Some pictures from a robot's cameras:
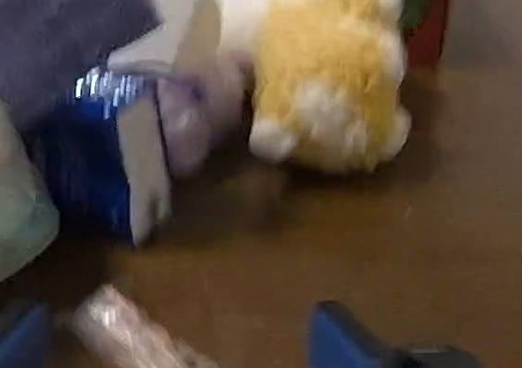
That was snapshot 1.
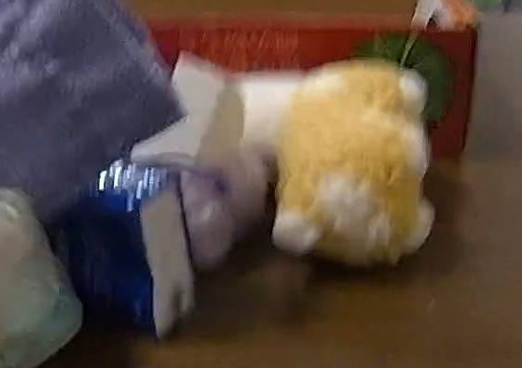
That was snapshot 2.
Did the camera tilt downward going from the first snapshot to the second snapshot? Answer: No.
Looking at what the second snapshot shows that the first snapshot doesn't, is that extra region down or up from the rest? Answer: Up.
